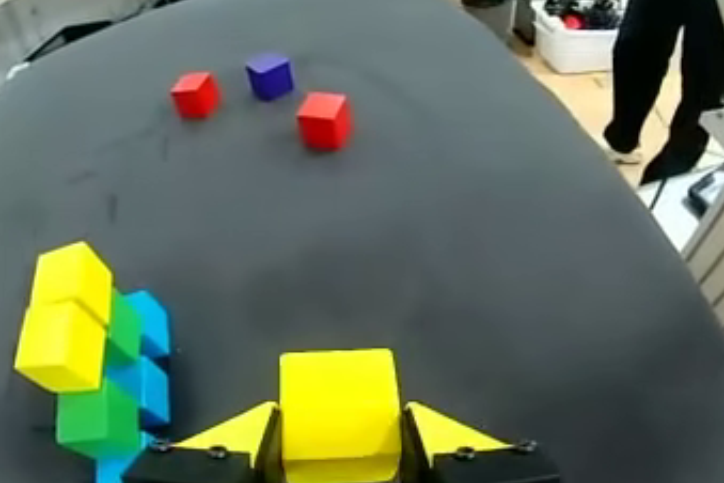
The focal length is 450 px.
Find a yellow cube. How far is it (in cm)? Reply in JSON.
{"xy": [60, 347], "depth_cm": 15.5}
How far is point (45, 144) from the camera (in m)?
0.421
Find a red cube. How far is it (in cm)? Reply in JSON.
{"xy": [327, 120], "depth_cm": 31.7}
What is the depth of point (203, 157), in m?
0.355
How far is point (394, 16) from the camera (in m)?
0.474
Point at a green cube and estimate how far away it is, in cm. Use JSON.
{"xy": [95, 422], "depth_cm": 16.4}
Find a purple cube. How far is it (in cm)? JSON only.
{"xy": [270, 69], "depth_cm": 37.0}
